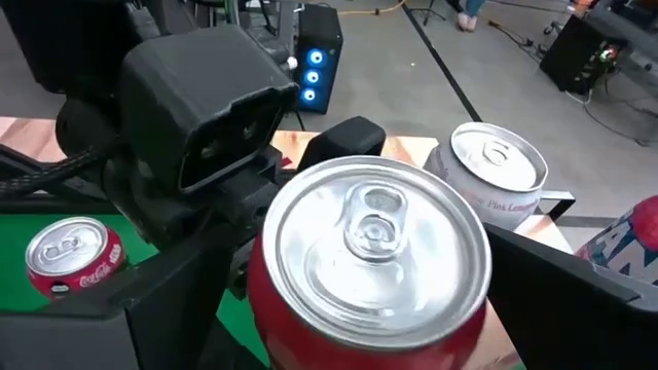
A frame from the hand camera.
If the red strawberry soda can at pixel (x=622, y=250)'s image x-coordinate (increasing rightward) were mistakenly reported using the red cola can at pixel (x=371, y=262)'s, would the value be too large or too small?
Answer: too small
To carry something from the red cola can at pixel (x=371, y=262) over to the red strawberry soda can at pixel (x=622, y=250), which direction in the camera image does the arm travel, left or right?
Answer: right
